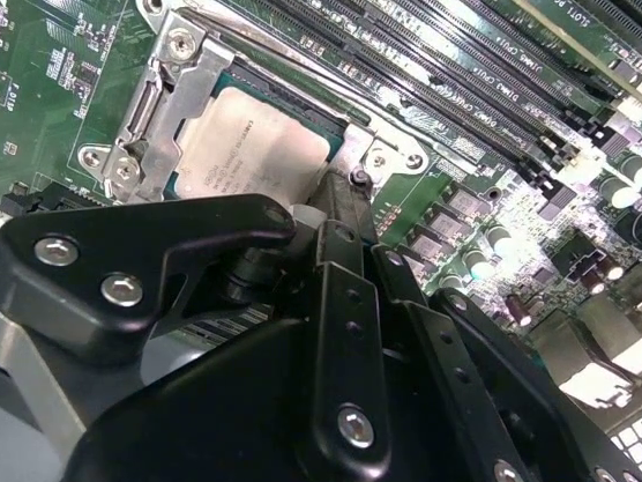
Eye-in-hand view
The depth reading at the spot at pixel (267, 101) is 0.14 m.
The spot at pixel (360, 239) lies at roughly 0.13 m from the camera.
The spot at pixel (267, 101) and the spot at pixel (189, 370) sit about 0.09 m from each other.
